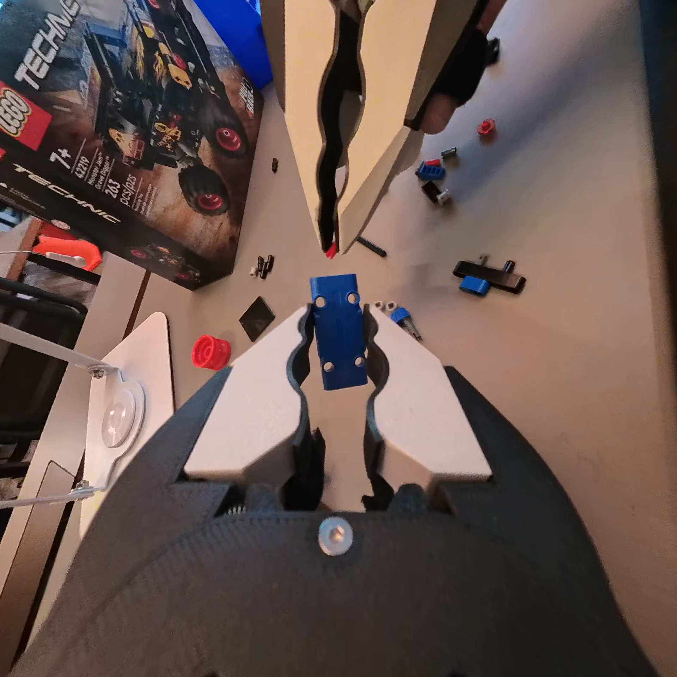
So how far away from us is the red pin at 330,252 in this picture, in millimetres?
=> 157 mm
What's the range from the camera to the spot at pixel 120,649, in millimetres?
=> 38 mm
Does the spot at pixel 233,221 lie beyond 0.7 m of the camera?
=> no
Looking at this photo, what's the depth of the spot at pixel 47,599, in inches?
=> 12.1 in
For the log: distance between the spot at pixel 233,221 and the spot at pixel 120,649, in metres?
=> 0.330 m
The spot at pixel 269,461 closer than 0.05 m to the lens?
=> no
